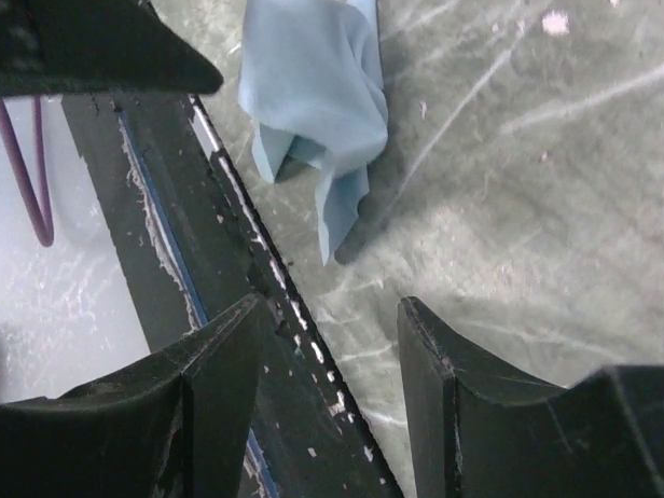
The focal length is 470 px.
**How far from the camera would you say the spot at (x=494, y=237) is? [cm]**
approx. 14.3cm

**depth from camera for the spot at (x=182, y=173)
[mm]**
approx. 262mm

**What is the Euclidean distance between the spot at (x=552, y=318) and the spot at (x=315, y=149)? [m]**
approx. 0.108m

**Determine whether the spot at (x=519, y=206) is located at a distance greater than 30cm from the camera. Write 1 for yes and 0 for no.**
0

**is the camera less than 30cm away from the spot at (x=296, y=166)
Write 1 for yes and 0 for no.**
1

